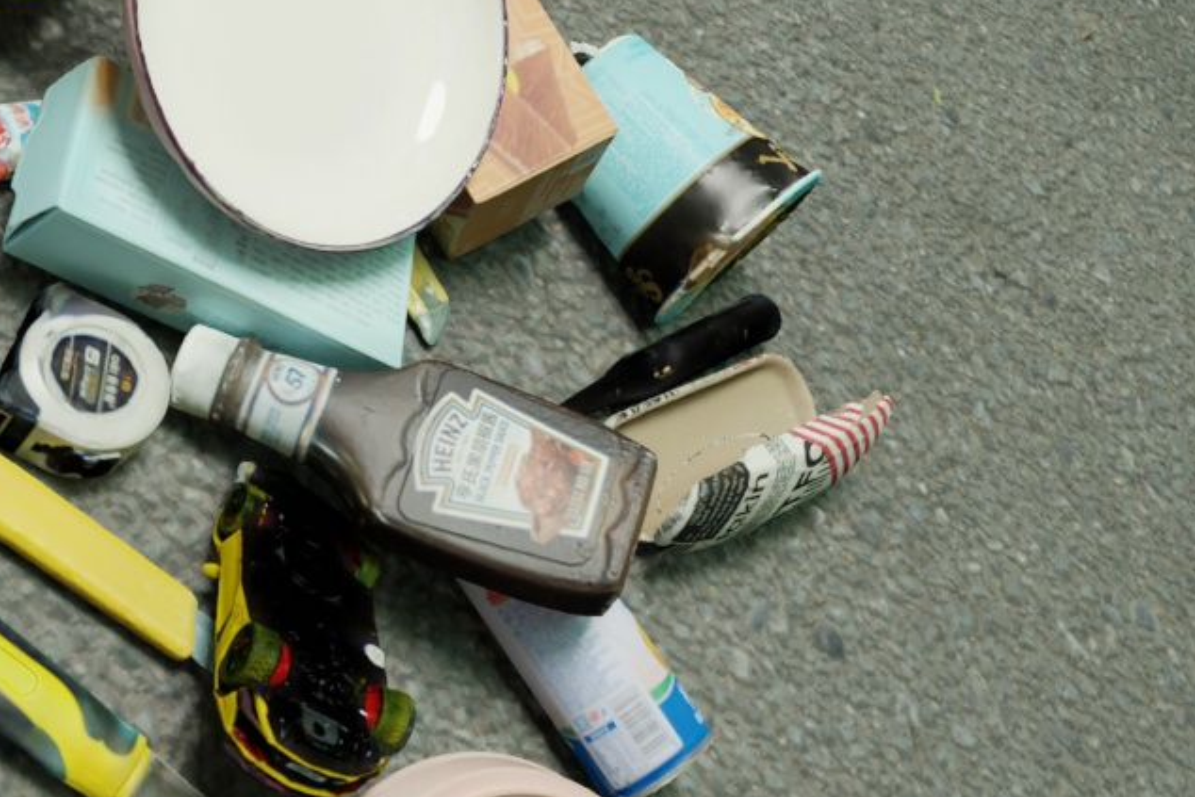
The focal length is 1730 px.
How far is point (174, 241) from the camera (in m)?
0.697
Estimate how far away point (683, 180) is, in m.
0.823
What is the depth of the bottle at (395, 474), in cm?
69.4
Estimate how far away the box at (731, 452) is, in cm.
83.1
